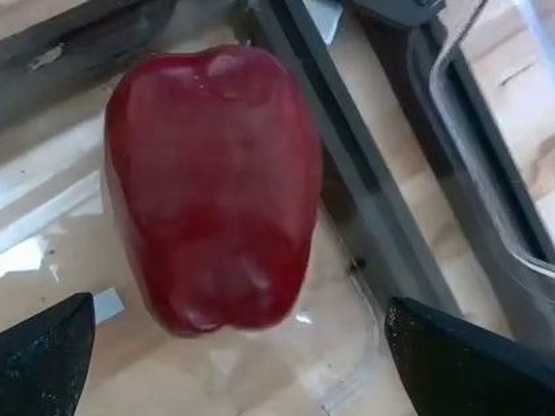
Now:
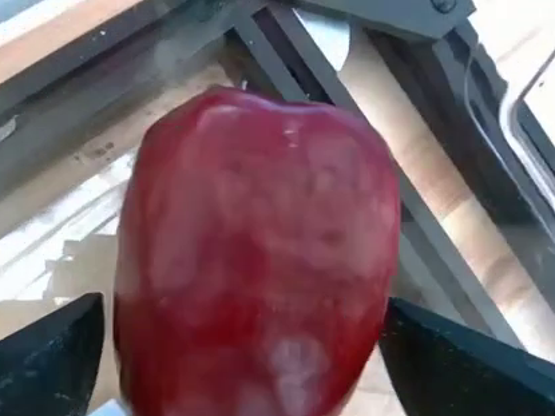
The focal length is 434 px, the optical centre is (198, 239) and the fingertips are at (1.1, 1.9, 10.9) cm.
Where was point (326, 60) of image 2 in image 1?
[319, 34]
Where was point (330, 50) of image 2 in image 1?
[326, 26]
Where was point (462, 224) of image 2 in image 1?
[417, 191]
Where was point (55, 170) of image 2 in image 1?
[82, 97]
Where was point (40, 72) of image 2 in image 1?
[81, 13]
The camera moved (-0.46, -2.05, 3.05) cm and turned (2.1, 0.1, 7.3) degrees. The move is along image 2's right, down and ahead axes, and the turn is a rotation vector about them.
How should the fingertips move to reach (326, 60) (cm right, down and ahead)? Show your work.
Match in image 1: (319, 34)
Lens distortion: small
Without the rotation = (319, 34) rotated by (-2.1, -0.1, -7.3) degrees = (291, 40)
Shift in x = 291 − 326 = -35 px
Pixels from centre = 291 − 198 = 93 px
Depth = (focal length × move right − pixels from centre × move ahead) ÷ shift = (434 × (-0.46) − 93 × 3.05) ÷ (-35) = (-199.64 − 283.65) ÷ (-35) = -483.29 ÷ (-35) = 13.8 cm
Right of the camera = (x − centre x) × depth ÷ focal length = (326 − 198) × 13.8 ÷ 434 = 4.1 cm
Down from the camera = (y − centre y) × depth ÷ focal length = (60 − 239) × 13.8 ÷ 434 = -5.7 cm
Offset = (right, down, depth) − fingertips = (4.1, -5.7, 13.8) − (1.1, 1.9, 10.9) = (3.0, -7.6, 2.9) cm
Would the fingertips close on that exact spot? no
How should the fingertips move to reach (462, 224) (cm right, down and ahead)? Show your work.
Match in image 1: (417, 191)
Lens distortion: small
Without the rotation = (417, 191) rotated by (-2.1, -0.1, -7.3) degrees = (408, 180)
Shift in x = 408 − 462 = -54 px
Pixels from centre = 408 − 198 = 210 px
Depth = (focal length × move right − pixels from centre × move ahead) ÷ shift = (434 × (-0.46) − 210 × 3.05) ÷ (-54) = (-199.64 − 640.5) ÷ (-54) = -840.14 ÷ (-54) = 15.6 cm
Right of the camera = (x − centre x) × depth ÷ focal length = (462 − 198) × 15.6 ÷ 434 = 9.5 cm
Down from the camera = (y − centre y) × depth ÷ focal length = (224 − 239) × 15.6 ÷ 434 = -0.5 cm
Offset = (right, down, depth) − fingertips = (9.5, -0.5, 15.6) − (1.1, 1.9, 10.9) = (8.4, -2.4, 4.7) cm
Would the fingertips close on that exact spot? no
